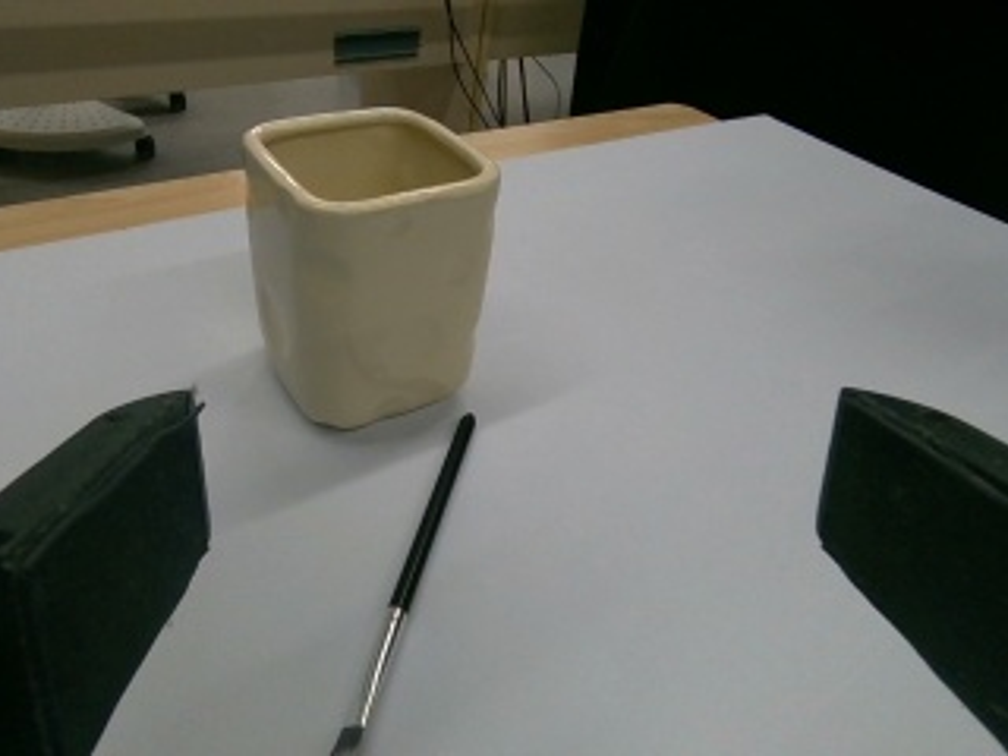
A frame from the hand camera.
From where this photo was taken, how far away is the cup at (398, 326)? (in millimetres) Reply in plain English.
Looking through the camera, the cup at (398, 326) is about 262mm away.
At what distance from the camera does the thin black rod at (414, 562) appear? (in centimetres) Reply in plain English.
Relative to the camera, the thin black rod at (414, 562) sits at a depth of 24.3cm.
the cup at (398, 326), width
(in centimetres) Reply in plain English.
The width across the cup at (398, 326) works out to 9.2cm.
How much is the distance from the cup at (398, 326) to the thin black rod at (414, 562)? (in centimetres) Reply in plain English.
The straight-line distance between the cup at (398, 326) and the thin black rod at (414, 562) is 8.8cm.
